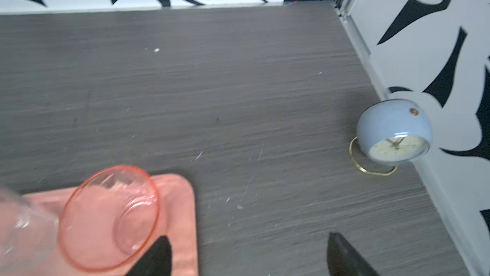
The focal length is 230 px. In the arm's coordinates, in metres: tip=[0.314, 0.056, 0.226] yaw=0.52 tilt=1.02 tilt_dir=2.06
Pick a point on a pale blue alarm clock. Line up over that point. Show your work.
Pale blue alarm clock: pixel (393, 128)
Going straight down, the gripper lands at: (241, 257)
Gap right in the image ≈ 0.190 m
Gap up in the image ≈ 0.126 m
Image right, in the arm's axes = (cos(yaw), sin(yaw)) = (cos(0.52), sin(0.52)) = (0.868, 0.497)
Image up, in the arm's axes = (-sin(yaw), cos(yaw)) = (-0.497, 0.868)
Move = gap right · image right + gap up · image up = 0.190 · (0.868, 0.497) + 0.126 · (-0.497, 0.868) = (0.102, 0.204) m
Goal = tip + move = (0.314, 0.056) + (0.102, 0.204) = (0.416, 0.260) m
Distance to move = √(0.102² + 0.204²) = 0.228 m
Already lined up (within 0.02 m)? 0.228 ≥ 0.02, so no
